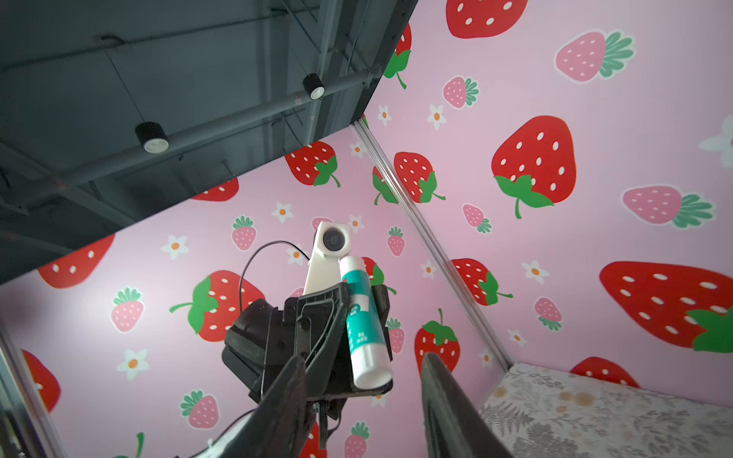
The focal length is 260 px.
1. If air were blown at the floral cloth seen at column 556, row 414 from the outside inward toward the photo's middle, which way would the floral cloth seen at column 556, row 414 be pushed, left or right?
left
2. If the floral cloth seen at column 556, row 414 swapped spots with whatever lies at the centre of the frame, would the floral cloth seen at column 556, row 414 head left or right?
left
